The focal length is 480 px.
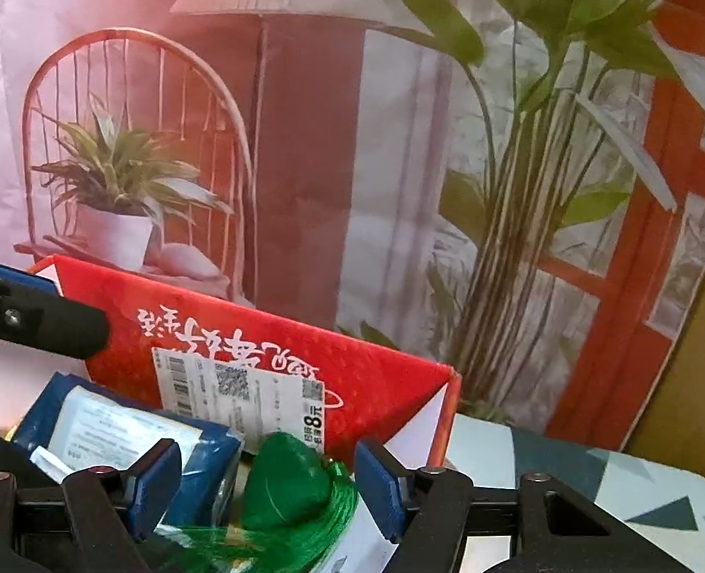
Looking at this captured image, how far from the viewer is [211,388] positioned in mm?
317

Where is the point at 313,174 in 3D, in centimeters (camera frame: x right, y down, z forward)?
(-4.1, -12.6, 52.8)

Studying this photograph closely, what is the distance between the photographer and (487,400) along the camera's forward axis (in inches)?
22.60

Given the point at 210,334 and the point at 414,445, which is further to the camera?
the point at 210,334

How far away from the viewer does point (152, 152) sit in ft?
1.857

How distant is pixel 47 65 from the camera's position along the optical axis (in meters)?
0.548

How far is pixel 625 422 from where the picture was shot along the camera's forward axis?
1.719 ft

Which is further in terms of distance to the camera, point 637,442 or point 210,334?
point 637,442

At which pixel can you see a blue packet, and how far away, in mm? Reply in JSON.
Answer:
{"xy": [118, 432], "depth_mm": 249}

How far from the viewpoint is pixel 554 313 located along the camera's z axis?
1.671 feet

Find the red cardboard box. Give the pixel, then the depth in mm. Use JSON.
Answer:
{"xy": [387, 374], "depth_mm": 274}

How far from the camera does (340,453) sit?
12.07 inches

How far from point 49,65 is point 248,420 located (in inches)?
23.92

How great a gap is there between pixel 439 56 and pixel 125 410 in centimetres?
41.7

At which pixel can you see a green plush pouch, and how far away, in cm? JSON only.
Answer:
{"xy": [291, 489], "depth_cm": 25.7}

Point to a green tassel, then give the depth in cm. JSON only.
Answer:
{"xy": [265, 547], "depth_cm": 22.9}

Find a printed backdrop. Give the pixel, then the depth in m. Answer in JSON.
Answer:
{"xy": [291, 143], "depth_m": 0.517}

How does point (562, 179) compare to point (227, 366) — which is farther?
point (562, 179)

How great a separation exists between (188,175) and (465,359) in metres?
0.412

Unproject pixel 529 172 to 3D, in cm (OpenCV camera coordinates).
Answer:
(18.3, -11.8, 45.7)

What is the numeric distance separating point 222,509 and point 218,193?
407 mm

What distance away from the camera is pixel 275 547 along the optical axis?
0.757 ft
